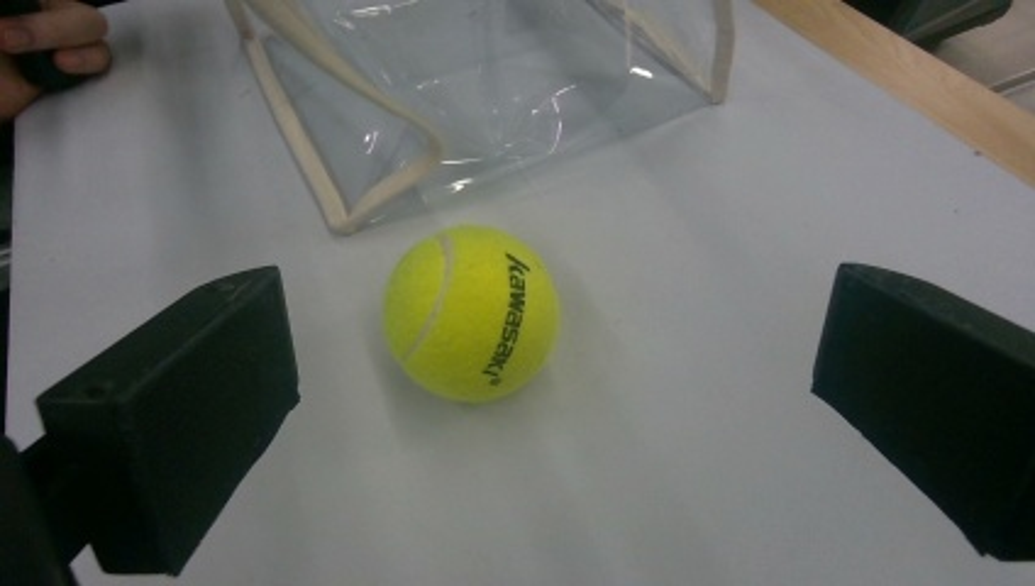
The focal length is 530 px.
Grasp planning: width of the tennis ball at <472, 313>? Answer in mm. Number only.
62
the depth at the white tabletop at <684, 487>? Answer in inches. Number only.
7.8
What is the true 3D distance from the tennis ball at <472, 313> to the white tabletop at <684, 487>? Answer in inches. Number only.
4.1
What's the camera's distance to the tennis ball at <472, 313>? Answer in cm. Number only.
17.4
